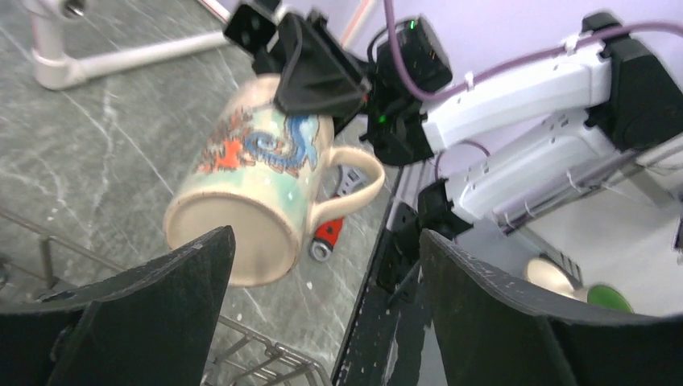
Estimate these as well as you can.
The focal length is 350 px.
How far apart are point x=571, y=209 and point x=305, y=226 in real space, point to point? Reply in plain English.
93.4 centimetres
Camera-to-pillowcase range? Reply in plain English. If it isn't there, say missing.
missing
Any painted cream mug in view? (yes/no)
yes
